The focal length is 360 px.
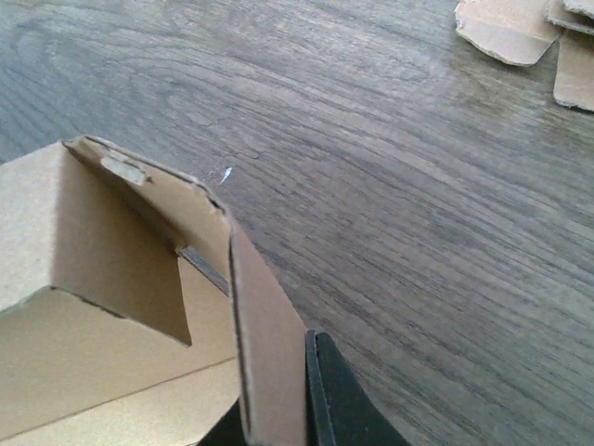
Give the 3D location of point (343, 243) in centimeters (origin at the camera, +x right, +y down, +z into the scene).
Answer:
(2.4, 1.0, 18.2)

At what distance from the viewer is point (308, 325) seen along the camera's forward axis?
0.169m

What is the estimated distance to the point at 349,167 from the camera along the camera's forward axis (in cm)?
19.9

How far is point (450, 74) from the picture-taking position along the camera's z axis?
0.210m

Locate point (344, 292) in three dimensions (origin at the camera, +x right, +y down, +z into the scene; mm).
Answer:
(23, 33, 172)

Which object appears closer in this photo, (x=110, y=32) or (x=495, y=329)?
(x=495, y=329)

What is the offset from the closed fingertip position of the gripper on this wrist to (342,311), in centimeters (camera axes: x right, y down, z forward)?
(2.0, 0.7, 7.3)

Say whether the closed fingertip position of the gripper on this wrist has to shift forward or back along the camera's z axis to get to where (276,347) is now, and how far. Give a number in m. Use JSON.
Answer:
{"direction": "back", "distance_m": 0.026}

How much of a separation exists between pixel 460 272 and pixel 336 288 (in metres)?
0.057

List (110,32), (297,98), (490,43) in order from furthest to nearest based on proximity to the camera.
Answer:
(110,32)
(297,98)
(490,43)

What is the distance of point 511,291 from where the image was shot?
0.156 meters

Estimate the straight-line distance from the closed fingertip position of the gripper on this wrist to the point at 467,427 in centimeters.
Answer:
9.1

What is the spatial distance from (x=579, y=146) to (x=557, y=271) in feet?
0.221

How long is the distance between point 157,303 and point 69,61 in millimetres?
305

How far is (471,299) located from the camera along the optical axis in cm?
15.8

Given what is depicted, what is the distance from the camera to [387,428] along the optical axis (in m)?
0.053

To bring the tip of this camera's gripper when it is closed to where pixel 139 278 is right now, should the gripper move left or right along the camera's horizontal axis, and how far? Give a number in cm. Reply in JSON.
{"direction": "left", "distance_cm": 3.6}

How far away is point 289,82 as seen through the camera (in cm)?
23.5

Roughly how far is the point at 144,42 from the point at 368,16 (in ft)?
0.577

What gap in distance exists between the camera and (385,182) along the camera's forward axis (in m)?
0.191

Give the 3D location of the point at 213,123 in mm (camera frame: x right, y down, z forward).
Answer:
(-53, -65, 234)

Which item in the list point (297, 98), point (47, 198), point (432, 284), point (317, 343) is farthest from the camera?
point (297, 98)

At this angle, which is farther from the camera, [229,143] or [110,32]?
[110,32]

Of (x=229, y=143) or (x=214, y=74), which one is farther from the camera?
(x=214, y=74)

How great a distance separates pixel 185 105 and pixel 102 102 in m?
0.071

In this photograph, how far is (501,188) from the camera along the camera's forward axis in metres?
0.176

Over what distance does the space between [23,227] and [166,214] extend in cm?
3.2
